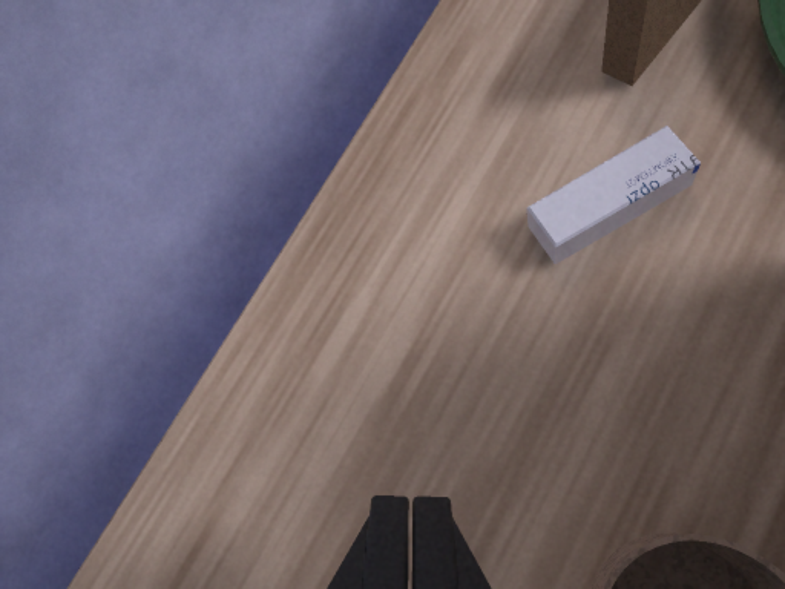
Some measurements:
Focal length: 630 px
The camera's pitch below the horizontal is 66°.
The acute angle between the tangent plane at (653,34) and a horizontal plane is 90°.
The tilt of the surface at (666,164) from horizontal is 0°.
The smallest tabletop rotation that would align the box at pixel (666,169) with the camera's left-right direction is 27°.
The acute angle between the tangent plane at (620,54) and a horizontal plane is 90°.
